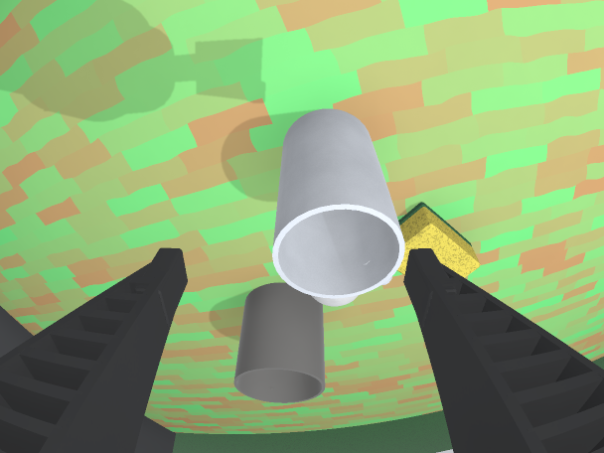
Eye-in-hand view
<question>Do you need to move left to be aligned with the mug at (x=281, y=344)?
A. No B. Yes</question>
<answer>B</answer>
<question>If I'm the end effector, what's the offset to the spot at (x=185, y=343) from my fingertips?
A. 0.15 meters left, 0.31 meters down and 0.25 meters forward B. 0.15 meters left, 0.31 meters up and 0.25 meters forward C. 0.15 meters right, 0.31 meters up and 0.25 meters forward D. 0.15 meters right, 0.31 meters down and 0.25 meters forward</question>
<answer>A</answer>
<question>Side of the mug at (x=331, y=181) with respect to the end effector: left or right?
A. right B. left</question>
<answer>A</answer>
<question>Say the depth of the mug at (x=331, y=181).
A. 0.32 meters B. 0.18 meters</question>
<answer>B</answer>
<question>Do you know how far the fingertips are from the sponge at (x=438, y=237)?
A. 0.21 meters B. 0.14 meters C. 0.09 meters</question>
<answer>A</answer>
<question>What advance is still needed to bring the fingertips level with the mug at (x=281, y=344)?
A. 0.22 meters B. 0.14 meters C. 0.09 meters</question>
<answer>B</answer>
